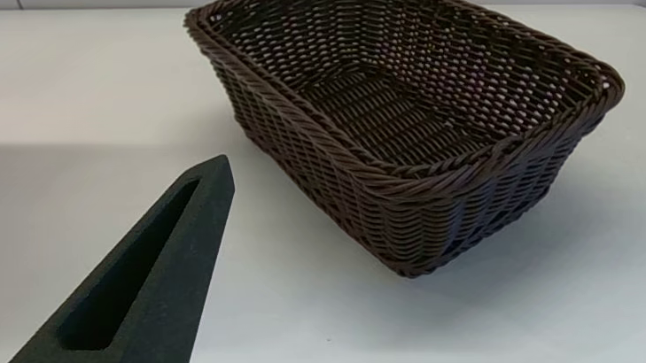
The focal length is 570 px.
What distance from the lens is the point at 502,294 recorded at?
1.114 ft

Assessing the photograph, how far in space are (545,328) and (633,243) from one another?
0.101 m

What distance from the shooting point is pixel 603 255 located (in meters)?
0.355

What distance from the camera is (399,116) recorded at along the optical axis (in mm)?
491

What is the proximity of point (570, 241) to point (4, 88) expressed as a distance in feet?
1.859

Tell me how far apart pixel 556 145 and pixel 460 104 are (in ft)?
0.488

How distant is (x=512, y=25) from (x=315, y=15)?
0.611 ft

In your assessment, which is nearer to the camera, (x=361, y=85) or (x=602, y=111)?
(x=602, y=111)

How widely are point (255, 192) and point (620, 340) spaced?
0.898ft

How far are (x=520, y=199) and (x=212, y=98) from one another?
1.067 feet

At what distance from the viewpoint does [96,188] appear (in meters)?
0.471

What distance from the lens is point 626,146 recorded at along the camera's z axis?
445mm

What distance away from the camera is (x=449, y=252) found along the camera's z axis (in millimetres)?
356

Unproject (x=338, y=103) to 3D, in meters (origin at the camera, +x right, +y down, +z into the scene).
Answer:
(0.016, -0.070, 0.515)

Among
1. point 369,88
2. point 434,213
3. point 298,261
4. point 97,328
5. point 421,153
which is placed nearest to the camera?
point 97,328

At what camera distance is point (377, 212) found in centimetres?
32.8

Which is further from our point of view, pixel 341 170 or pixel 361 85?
pixel 361 85

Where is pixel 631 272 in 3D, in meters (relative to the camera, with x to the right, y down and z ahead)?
(0.196, 0.058, 0.339)

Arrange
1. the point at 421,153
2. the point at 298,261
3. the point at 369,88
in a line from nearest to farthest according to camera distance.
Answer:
the point at 298,261, the point at 421,153, the point at 369,88

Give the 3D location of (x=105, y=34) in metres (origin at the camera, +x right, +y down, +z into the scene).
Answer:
(-0.252, -0.173, 0.716)

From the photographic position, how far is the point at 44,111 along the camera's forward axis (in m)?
0.578

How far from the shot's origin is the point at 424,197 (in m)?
0.294

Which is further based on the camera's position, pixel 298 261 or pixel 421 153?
pixel 421 153
